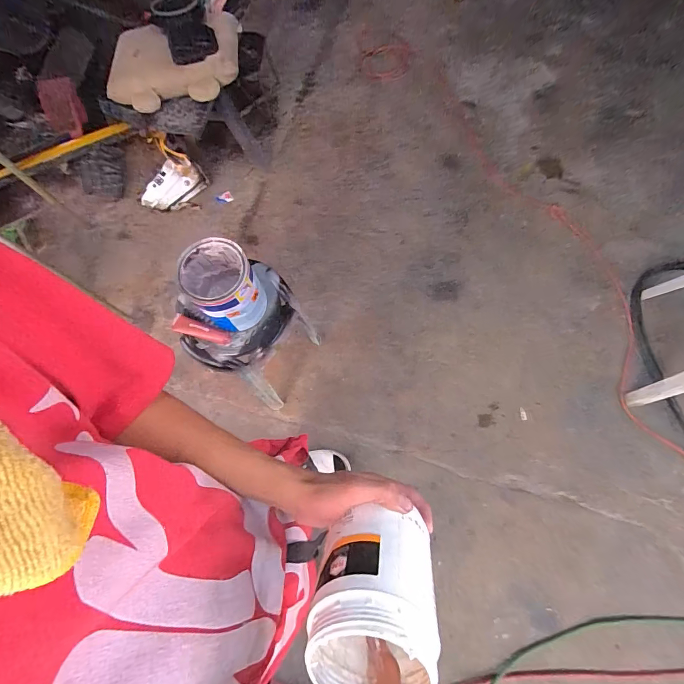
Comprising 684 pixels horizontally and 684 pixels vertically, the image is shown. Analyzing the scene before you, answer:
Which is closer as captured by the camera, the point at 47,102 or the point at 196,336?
the point at 196,336

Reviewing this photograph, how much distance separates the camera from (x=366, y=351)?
1.38 metres

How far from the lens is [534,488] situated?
122.1cm

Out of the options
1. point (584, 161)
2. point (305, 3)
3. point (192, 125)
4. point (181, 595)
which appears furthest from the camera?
point (305, 3)

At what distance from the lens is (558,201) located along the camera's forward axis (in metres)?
1.59

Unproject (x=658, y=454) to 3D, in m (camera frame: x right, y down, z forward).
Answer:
(1.078, 0.383, 1.253)

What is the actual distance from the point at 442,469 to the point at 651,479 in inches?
27.19

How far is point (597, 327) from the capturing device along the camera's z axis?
1.39 m

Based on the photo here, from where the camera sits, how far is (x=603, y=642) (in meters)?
1.08

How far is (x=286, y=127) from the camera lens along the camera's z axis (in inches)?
68.24

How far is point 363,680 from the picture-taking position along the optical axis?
293mm

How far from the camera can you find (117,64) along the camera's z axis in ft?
3.87

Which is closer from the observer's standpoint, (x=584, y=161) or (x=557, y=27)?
(x=584, y=161)

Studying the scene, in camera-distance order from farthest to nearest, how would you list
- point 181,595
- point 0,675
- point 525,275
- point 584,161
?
1. point 584,161
2. point 525,275
3. point 181,595
4. point 0,675

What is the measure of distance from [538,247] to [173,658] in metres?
1.66

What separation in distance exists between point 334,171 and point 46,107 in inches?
54.78

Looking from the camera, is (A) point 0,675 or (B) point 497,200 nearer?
(A) point 0,675

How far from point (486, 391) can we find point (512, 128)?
1.29m

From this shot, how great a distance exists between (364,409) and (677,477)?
3.491ft

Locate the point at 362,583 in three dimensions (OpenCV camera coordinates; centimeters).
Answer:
(1.5, 17.9, 27.4)

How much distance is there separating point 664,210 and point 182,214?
206.6 cm

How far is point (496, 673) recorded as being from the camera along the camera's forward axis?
3.490 feet

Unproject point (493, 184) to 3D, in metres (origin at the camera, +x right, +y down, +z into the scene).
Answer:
(0.663, -0.690, 1.614)
